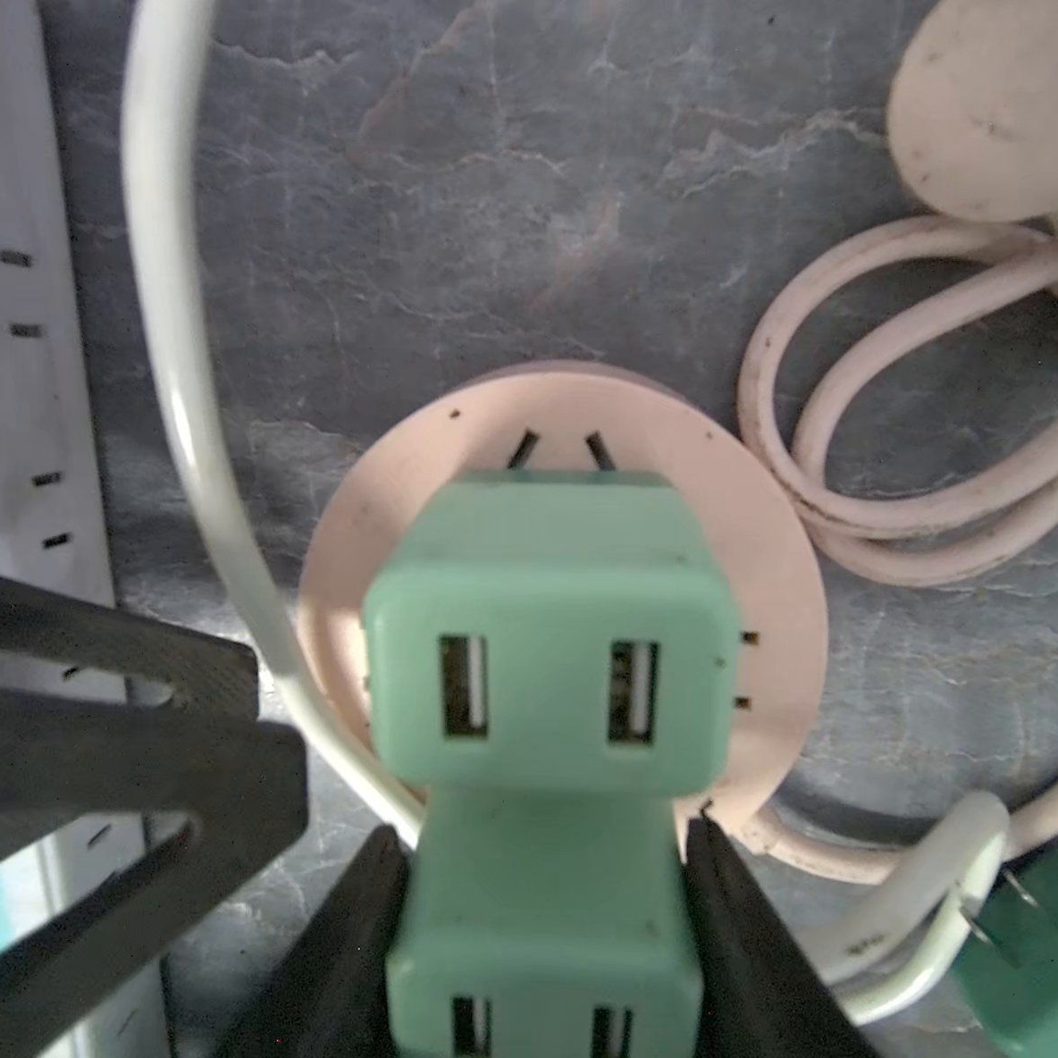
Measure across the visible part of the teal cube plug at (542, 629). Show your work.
Real size ~ 4.0 cm
Edge pixels: (364, 620), (739, 640)
Size in pixels = sqrt((739 - 364)**2 + (640 - 620)**2) = 376 px
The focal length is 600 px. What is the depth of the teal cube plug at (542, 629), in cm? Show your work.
Depth = focal length * real size / size in pixels = 600 * 4.0 / 376 = 6.4 cm
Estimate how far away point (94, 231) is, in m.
0.134
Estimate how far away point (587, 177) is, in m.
0.126
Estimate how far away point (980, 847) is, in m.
0.131
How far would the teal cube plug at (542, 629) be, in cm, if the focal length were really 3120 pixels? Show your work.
Depth = focal length * real size / size in pixels = 3120 * 4.0 / 376 = 33.2 cm
